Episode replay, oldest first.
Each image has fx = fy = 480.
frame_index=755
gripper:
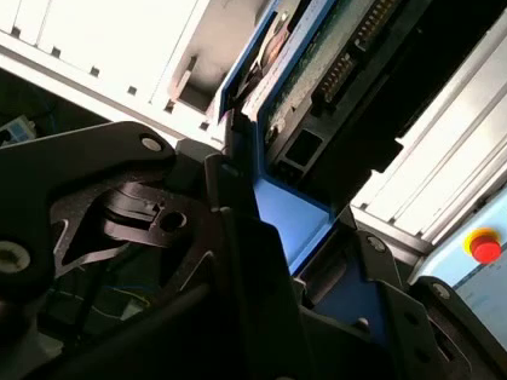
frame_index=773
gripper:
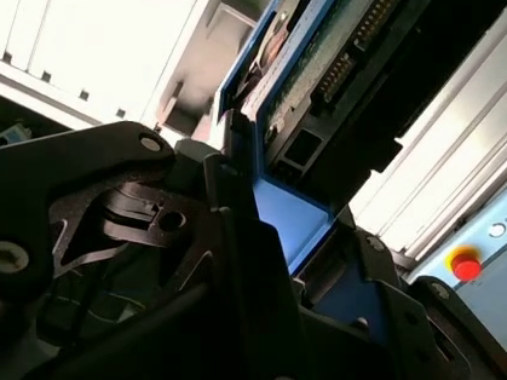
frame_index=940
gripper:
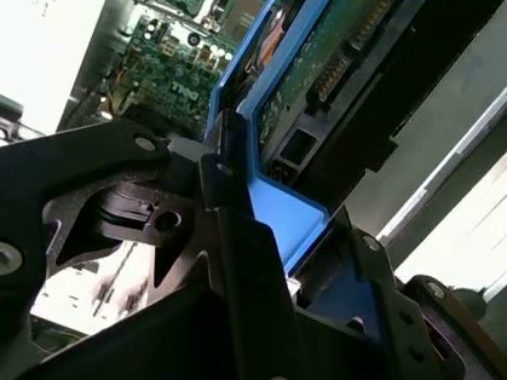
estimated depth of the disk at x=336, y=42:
126mm
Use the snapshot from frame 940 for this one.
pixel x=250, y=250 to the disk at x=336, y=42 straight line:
66mm
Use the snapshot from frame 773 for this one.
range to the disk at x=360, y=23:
119mm
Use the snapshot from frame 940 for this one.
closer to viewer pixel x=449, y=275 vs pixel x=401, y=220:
Pixel x=401, y=220
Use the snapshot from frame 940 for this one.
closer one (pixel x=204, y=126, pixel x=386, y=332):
Pixel x=386, y=332
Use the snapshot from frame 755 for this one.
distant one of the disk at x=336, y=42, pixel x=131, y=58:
Pixel x=131, y=58
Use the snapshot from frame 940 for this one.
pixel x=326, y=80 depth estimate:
127mm
